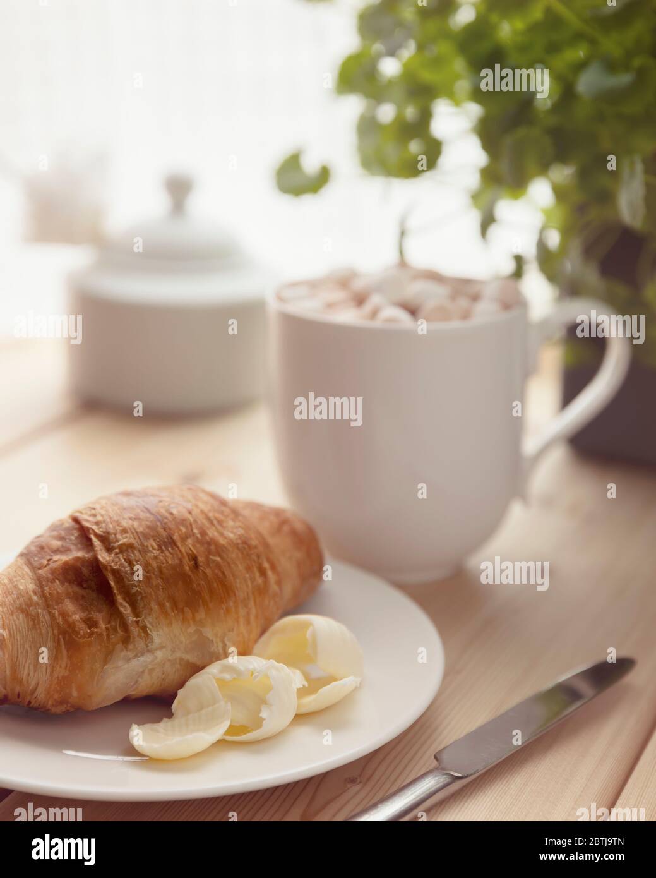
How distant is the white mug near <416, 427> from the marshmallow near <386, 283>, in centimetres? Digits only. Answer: 5.4
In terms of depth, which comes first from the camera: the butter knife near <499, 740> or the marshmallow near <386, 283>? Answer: butter knife
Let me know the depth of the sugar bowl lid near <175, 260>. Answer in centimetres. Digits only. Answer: 69.3
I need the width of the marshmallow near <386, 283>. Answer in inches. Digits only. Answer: 0.5
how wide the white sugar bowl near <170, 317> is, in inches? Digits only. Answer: 4.3
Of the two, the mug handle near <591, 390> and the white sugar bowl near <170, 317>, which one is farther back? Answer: white sugar bowl
